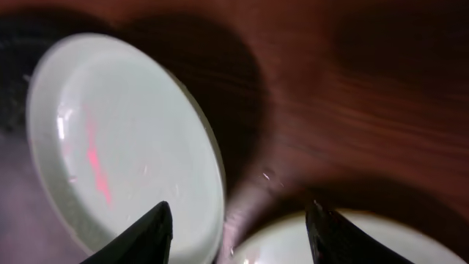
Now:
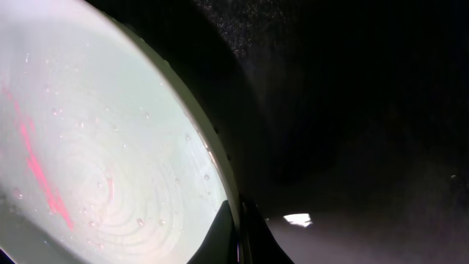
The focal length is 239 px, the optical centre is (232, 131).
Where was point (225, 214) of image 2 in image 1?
on the gripper
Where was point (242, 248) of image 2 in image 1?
on the gripper
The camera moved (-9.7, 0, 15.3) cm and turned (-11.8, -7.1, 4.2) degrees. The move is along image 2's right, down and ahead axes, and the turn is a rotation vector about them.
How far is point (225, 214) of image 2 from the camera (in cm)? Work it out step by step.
Same point in image 1: it moves with the camera, so can't triangulate
Depth by eye ≈ 7.9 cm
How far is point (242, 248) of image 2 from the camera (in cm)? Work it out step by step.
Same point in image 1: it moves with the camera, so can't triangulate
Depth by eye ≈ 6.4 cm
